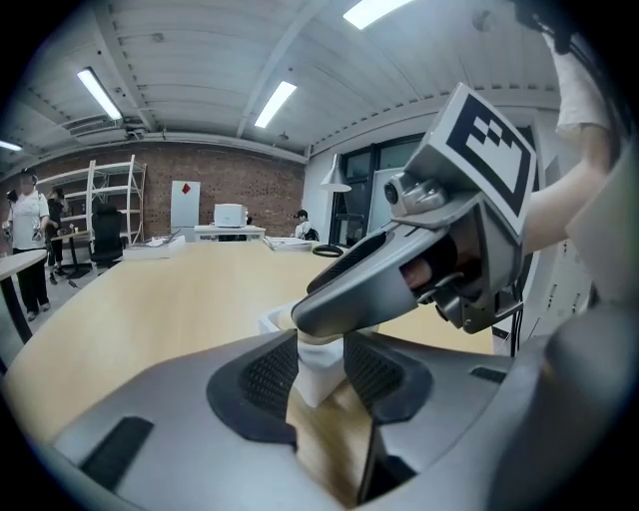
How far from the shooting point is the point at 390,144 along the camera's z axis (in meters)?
2.299

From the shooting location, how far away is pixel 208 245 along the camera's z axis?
0.632 metres

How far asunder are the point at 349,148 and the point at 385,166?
93.7 centimetres

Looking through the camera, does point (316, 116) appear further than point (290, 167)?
No

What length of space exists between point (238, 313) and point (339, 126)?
11.674 feet

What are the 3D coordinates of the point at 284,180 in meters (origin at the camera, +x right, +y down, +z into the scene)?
(-0.928, -2.023, 3.747)

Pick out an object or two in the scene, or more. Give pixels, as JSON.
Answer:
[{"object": "dish", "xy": [320, 377]}]

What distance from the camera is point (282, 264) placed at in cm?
47.0

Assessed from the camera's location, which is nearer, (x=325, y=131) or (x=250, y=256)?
(x=250, y=256)

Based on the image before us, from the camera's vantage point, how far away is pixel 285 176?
3.736 metres

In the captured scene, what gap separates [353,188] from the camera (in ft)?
10.333

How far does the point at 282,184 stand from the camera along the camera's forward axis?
12.290 feet

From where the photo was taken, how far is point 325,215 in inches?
134.75

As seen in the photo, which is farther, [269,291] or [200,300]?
[269,291]

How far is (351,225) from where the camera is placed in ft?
11.011

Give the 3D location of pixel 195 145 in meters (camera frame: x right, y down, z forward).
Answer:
(-2.695, -2.411, 2.284)

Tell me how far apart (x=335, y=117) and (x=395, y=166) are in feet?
4.723

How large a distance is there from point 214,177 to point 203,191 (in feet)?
1.311
